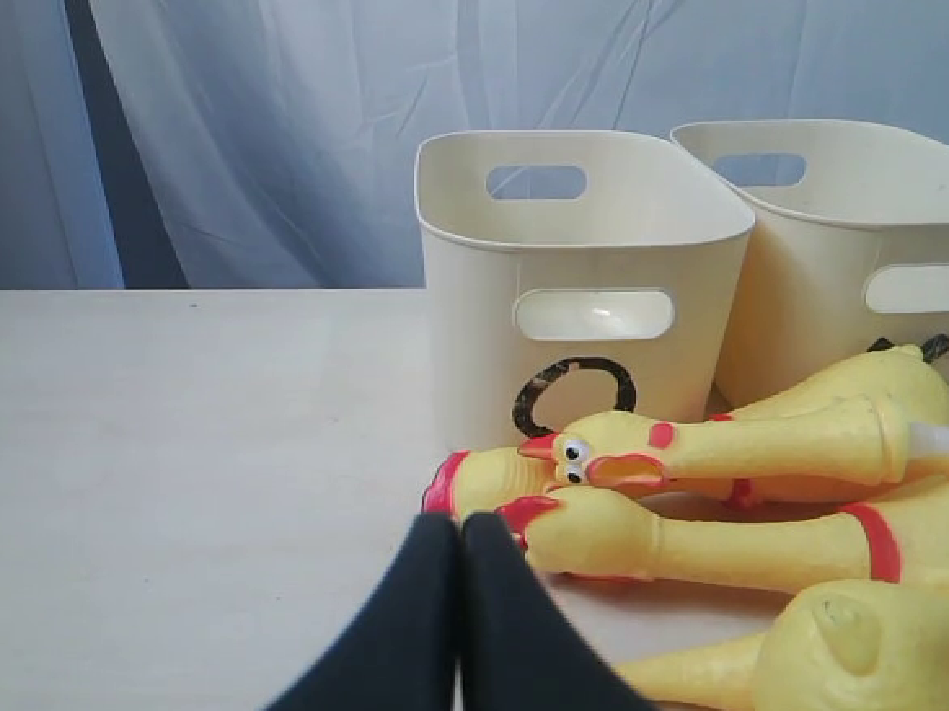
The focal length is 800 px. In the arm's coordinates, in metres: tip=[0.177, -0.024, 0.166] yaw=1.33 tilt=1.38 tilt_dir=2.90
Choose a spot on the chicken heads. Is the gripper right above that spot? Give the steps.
Chicken heads: pixel (610, 459)
Spot straight below the gripper: below the picture
Offset right in the picture ≈ 0.073 m
Offset up in the picture ≈ 0.194 m
Picture right, in the arm's axes = (cos(yaw), sin(yaw)) = (cos(1.33), sin(1.33)) = (0.238, 0.971)
Picture up, in the arm's axes = (-sin(yaw), cos(yaw)) = (-0.971, 0.238)
Move = offset right × picture right + offset up × picture up = 0.073 × (0.238, 0.971) + 0.194 × (-0.971, 0.238) = (-0.171, 0.117) m
Target = tip + move = (0.177, -0.024) + (-0.171, 0.117) = (0.006, 0.093) m
Distance to move = √((-0.171)² + 0.117²) = 0.207 m
Lined up (within 0.02 m)? 0.207 ≥ 0.02, so no
